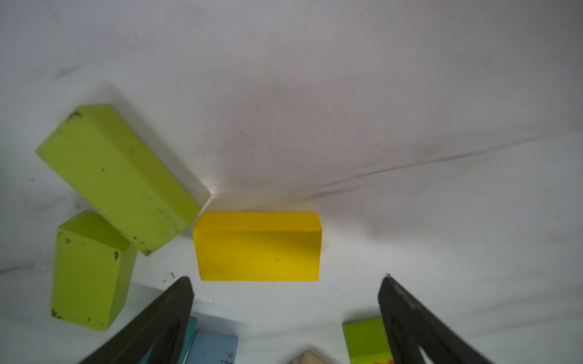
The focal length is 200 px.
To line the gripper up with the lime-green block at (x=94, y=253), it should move 0.090 meters left and 0.011 meters up.
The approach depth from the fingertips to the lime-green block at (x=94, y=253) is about 0.010 meters.
